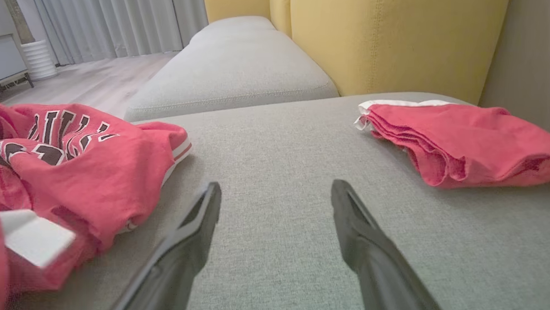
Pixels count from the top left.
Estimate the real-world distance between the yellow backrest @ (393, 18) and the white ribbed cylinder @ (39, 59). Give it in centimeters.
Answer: 360
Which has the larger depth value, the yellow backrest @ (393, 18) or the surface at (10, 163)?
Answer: yellow backrest @ (393, 18)
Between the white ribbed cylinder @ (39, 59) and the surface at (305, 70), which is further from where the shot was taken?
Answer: white ribbed cylinder @ (39, 59)
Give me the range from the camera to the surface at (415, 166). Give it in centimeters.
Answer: 27
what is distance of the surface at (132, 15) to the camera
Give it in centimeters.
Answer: 344
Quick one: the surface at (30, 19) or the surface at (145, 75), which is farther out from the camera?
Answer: surface at (30, 19)
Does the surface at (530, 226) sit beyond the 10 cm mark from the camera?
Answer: yes
